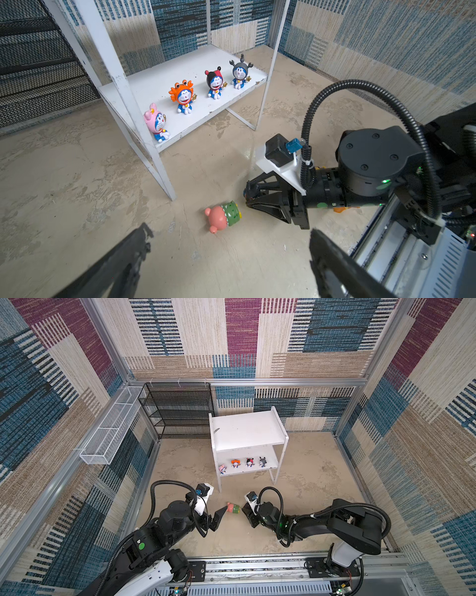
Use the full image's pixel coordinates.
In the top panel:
| depth of the pink-and-green toy at column 223, row 217 (m) | 0.311 |
| Distance (the spot at column 398, row 168, the pink-and-green toy at column 223, row 217) (m) | 0.253 |
| closest to lens, the spot at column 221, row 208 or the spot at column 398, row 168 | spot at column 398, row 168 |
